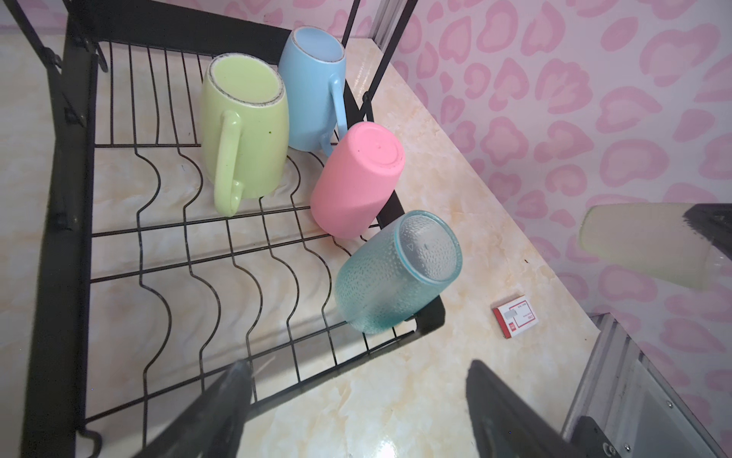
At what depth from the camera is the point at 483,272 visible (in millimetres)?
395

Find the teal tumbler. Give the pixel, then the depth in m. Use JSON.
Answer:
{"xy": [395, 273], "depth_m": 0.185}

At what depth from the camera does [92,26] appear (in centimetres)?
27.7

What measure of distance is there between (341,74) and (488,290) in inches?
13.38

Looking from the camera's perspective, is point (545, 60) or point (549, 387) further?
point (545, 60)

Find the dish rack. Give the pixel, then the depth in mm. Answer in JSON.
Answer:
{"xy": [59, 197], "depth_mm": 174}

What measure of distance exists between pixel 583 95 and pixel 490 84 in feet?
0.499

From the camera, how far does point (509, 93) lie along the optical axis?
1.568 ft

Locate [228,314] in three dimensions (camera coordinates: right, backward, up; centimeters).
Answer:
(-11.5, -22.8, -7.2)

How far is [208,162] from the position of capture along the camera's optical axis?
0.792ft

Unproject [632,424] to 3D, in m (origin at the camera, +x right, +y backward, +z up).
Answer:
(0.400, -0.371, -0.267)

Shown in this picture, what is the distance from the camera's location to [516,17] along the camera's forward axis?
43.4 centimetres

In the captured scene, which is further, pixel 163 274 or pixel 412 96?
pixel 412 96

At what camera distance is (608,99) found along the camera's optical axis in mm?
385

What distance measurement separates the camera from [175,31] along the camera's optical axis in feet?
1.030

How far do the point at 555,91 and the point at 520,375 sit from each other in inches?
16.68

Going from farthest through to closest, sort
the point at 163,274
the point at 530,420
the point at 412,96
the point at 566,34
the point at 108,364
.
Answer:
the point at 412,96
the point at 566,34
the point at 163,274
the point at 108,364
the point at 530,420

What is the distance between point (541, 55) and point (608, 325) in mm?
455

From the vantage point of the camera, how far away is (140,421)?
0.592 feet
